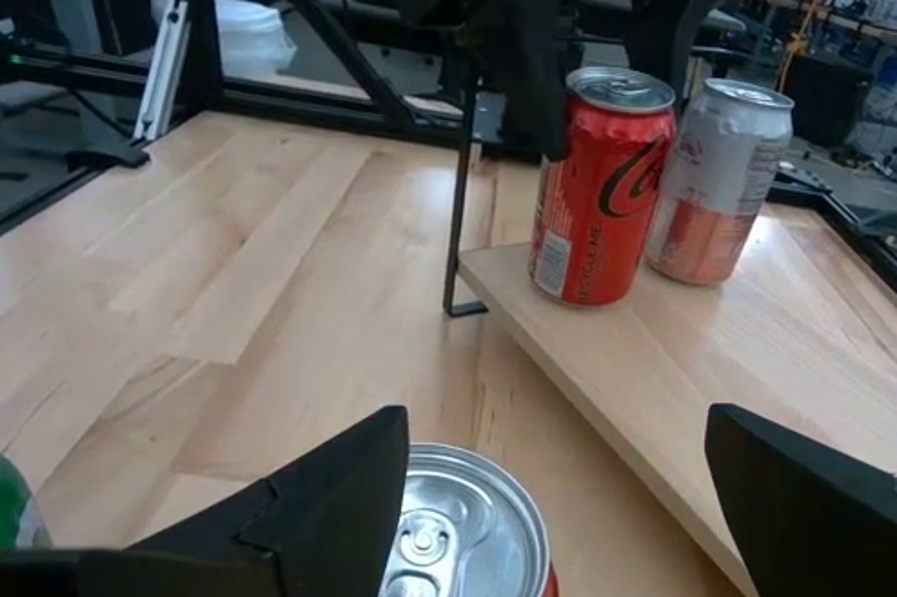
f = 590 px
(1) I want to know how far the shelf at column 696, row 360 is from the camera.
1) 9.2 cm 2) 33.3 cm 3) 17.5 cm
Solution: 2) 33.3 cm
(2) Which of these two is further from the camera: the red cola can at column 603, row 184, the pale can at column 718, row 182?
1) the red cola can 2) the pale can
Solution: 2) the pale can
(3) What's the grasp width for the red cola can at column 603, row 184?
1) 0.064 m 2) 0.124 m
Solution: 1) 0.064 m
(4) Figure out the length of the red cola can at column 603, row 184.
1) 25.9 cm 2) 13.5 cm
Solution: 2) 13.5 cm
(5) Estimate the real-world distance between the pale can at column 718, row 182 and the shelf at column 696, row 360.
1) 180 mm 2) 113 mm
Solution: 2) 113 mm
